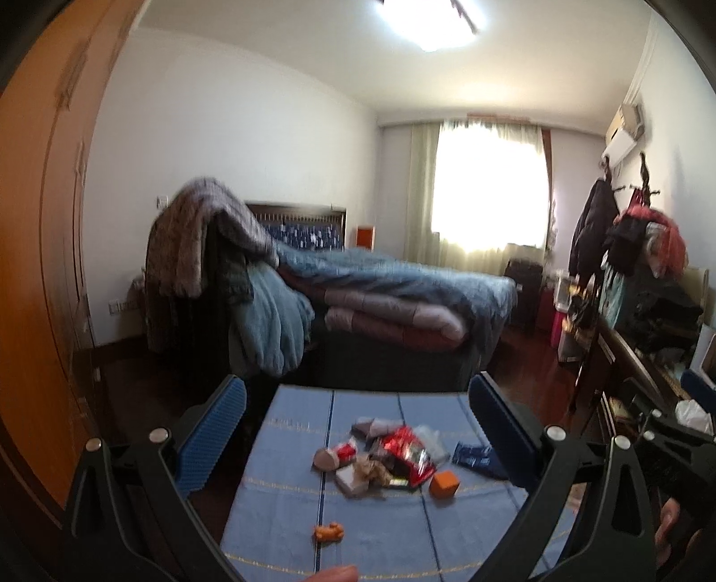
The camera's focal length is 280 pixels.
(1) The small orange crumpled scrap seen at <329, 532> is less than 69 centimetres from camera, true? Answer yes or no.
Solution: Yes
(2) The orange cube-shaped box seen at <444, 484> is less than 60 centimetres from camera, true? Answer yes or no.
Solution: Yes
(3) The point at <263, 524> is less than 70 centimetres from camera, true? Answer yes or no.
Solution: Yes
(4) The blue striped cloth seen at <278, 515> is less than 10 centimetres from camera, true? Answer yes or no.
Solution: No
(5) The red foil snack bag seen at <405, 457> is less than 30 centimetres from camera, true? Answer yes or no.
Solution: No
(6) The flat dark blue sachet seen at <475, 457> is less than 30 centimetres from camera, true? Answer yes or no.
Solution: No
